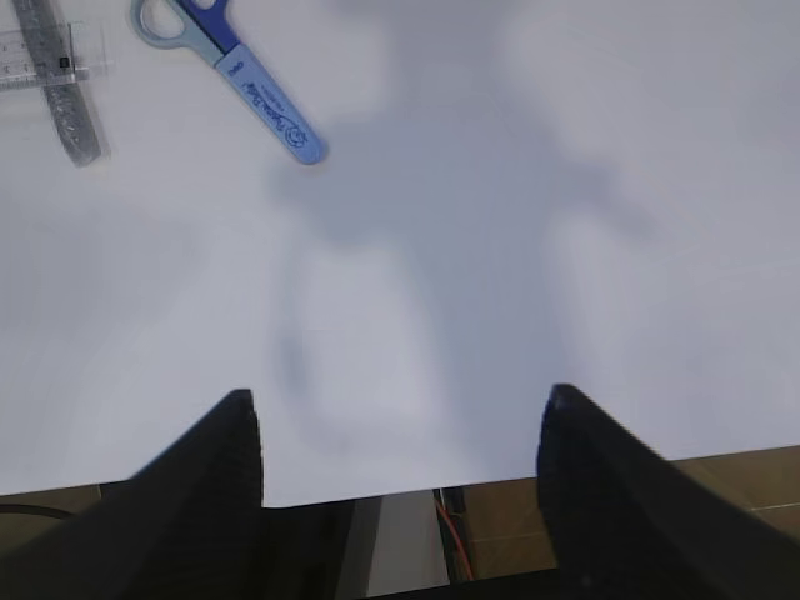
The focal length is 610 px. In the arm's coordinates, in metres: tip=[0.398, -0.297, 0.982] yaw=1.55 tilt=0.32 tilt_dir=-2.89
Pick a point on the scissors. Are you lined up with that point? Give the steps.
Scissors: at (209, 36)
Spot straight below the gripper: (422, 279)
Error right in the image ≈ -0.108 m
Error up in the image ≈ 0.121 m
Image right, in the arm's axes = (cos(yaw), sin(yaw)) = (cos(1.55), sin(1.55)) = (0.021, 1.000)
Image up, in the arm's axes = (-sin(yaw), cos(yaw)) = (-1.000, 0.021)
Move = error right × image right + error up × image up = -0.108 × (0.021, 1.000) + 0.121 × (-1.000, 0.021) = (-0.123, -0.105) m
Target = tip + move = (0.398, -0.297) + (-0.123, -0.105) = (0.275, -0.402) m
Length of the move = √((-0.123)² + (-0.105)²) = 0.162 m
Lined up (within 0.02 m)? 0.162 ≥ 0.02, so no
